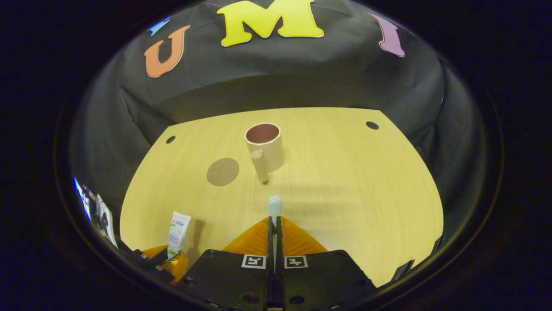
Question: Please compare the surface at (284, 239) and the surface at (295, 206) and say which is nearer to the camera.
Options: the surface at (284, 239) | the surface at (295, 206)
Answer: the surface at (284, 239)

Question: Estimate the distance from the camera to the surface at (327, 181).
Options: 30 cm | 17 cm
Answer: 30 cm

Question: Along the viewing direction, how far away is the surface at (320, 170)?
Options: 32 cm | 17 cm
Answer: 32 cm

Question: How far off is the surface at (239, 188) from whoever took this picture?
Options: 31 cm | 18 cm
Answer: 31 cm

Question: Estimate how far from the lens the surface at (158, 205) is.
Options: 29 cm | 17 cm
Answer: 29 cm

Question: How far into the scene is the surface at (239, 263), counting from the camera?
Options: 6 cm | 30 cm | 14 cm
Answer: 6 cm

